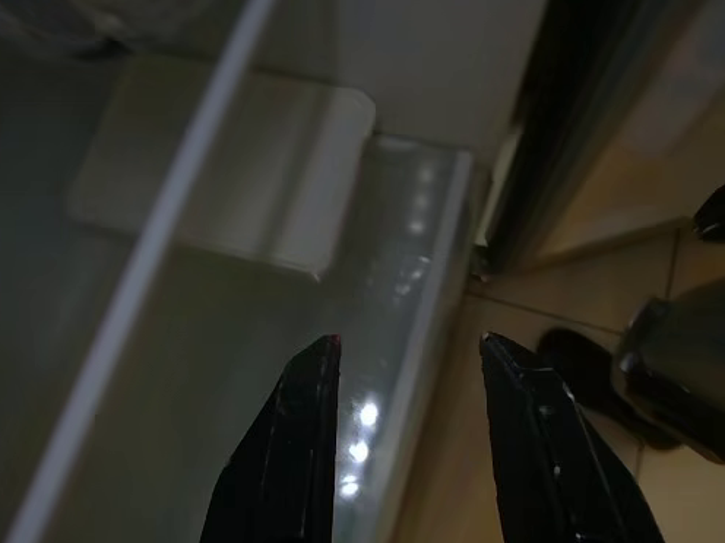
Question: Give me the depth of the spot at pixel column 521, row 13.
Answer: Approximately 10.4in.

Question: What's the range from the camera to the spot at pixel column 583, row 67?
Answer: Approximately 11.8in.

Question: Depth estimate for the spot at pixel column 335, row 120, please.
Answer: Approximately 14.2in.

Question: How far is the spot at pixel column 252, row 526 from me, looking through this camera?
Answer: Approximately 2.7in.

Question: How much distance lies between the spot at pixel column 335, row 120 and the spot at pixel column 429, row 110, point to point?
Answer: Approximately 2.3in.

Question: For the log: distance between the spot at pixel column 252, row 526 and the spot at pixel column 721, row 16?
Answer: Approximately 10.6in.

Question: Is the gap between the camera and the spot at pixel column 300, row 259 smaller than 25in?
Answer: Yep.

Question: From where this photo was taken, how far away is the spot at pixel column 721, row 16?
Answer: Approximately 9.5in.

